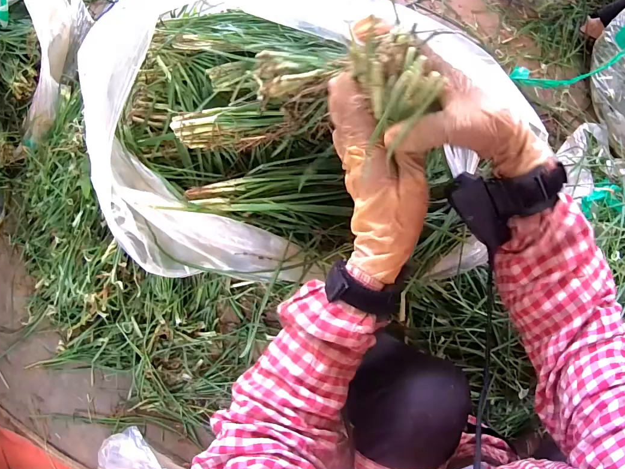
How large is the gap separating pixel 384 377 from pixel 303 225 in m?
0.217

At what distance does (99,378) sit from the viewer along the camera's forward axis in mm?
691

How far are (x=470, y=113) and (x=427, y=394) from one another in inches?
9.45

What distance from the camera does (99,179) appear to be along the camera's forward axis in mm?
358

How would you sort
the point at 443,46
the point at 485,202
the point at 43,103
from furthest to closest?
the point at 43,103 > the point at 443,46 > the point at 485,202

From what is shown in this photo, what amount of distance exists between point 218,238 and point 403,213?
0.262m

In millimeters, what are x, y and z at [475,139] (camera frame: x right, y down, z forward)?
(117, -68, 245)

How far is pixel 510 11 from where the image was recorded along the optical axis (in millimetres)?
885

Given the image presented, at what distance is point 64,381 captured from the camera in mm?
684

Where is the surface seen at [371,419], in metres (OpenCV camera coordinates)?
(0.049, 0.182, 0.328)

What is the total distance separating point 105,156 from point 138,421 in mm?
628

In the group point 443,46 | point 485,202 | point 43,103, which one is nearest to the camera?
point 485,202

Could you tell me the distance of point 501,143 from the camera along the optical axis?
9.80 inches

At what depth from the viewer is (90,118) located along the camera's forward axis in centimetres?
32.5

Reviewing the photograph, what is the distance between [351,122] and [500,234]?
16.6cm

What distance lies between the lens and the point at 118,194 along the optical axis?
38.7 cm

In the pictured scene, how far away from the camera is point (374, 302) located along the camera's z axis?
0.297 m

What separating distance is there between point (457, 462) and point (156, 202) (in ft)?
1.558

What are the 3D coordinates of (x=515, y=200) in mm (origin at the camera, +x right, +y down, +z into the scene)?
(166, -24, 273)

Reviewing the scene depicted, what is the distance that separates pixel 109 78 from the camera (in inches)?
12.69

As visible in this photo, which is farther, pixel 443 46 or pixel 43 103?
pixel 43 103
